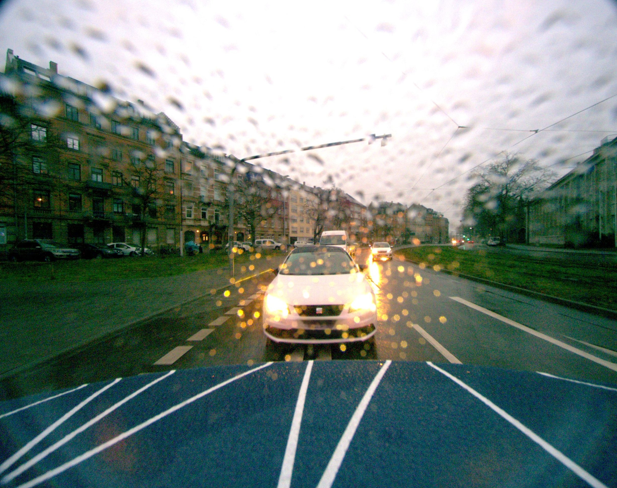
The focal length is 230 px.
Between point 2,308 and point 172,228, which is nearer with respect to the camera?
point 2,308

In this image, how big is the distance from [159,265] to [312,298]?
620 inches

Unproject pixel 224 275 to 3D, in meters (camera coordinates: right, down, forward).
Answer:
(-4.15, 1.54, 11.39)

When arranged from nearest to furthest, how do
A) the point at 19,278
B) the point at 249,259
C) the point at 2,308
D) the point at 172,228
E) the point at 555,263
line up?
the point at 2,308 → the point at 19,278 → the point at 555,263 → the point at 249,259 → the point at 172,228

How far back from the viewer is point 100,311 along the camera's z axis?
18.8 ft

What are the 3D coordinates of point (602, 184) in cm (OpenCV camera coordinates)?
(3831, -773, 2956)

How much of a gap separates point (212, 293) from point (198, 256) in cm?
1644

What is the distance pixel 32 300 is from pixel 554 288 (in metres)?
14.9

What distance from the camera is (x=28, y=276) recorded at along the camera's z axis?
1104 cm

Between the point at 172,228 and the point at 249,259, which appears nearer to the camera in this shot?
the point at 249,259

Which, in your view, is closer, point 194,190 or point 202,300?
point 202,300

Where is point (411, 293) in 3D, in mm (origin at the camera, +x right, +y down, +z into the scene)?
(3147, 1530, 6991)

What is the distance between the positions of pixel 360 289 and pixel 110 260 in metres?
22.1

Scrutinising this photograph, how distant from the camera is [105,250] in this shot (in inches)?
750

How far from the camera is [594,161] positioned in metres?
30.8

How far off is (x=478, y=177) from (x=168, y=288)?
50958 mm

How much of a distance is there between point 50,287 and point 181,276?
4.27m

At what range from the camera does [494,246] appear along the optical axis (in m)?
43.5

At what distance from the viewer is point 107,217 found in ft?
96.3

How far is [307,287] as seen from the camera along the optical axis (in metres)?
3.79

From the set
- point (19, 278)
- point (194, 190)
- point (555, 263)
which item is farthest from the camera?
point (194, 190)

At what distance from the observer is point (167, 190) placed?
19.0 meters

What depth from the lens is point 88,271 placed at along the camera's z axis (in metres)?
12.5
